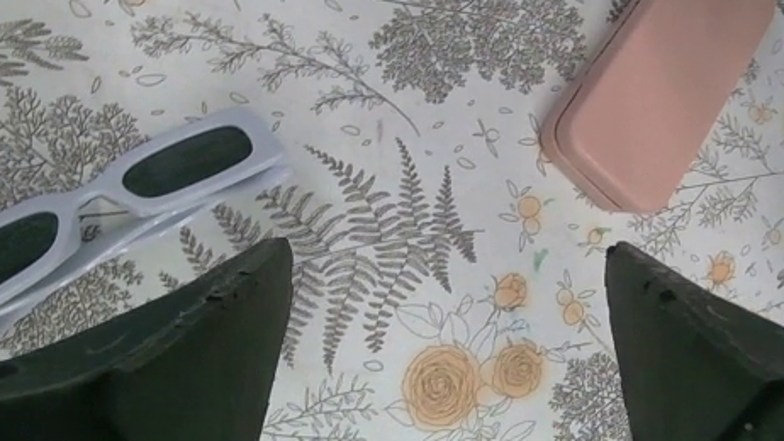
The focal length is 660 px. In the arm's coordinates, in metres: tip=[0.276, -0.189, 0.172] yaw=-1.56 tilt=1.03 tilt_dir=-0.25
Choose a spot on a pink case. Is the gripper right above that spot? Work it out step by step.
Pink case: pixel (627, 129)
Spot straight below the gripper: (307, 250)
Offset right in the picture: about 0.150 m
Offset up in the picture: about 0.061 m
Picture right, in the arm's axes = (cos(yaw), sin(yaw)) = (cos(-1.56), sin(-1.56)) = (0.011, -1.000)
Picture up, in the arm's axes = (-sin(yaw), cos(yaw)) = (1.000, 0.011)
Move = offset right * picture right + offset up * picture up = 0.150 * (0.011, -1.000) + 0.061 * (1.000, 0.011) = (0.063, -0.149) m
New position = tip + move = (0.276, -0.189) + (0.063, -0.149) = (0.339, -0.338) m
Distance to move = sqrt(0.063^2 + (-0.149)^2) = 0.162 m
Lined up (within 0.02 m)? 0.162 >= 0.02, so no
